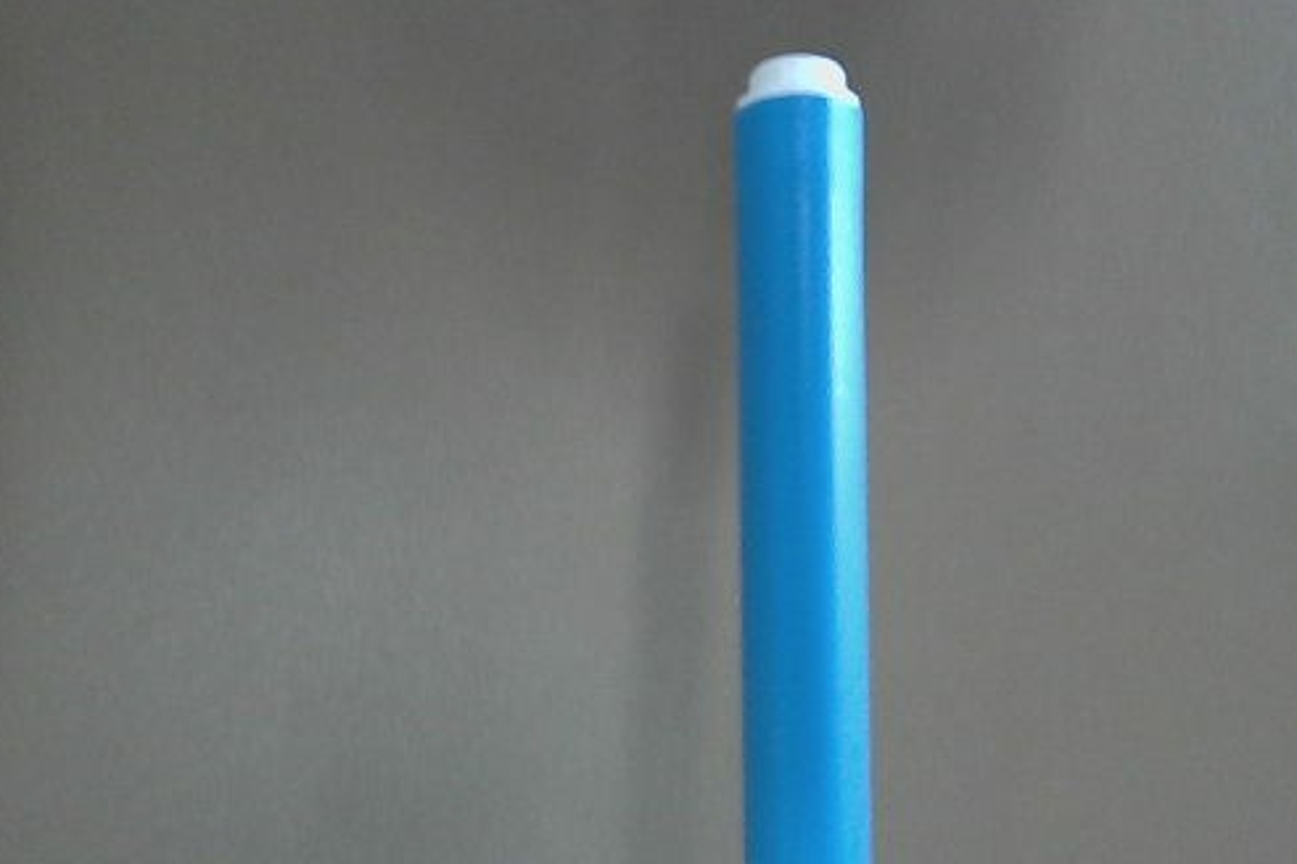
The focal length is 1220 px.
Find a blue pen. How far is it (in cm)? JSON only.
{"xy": [796, 114], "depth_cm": 13.9}
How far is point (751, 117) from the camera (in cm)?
14.3
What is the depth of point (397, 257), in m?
0.24
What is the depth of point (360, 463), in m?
0.25
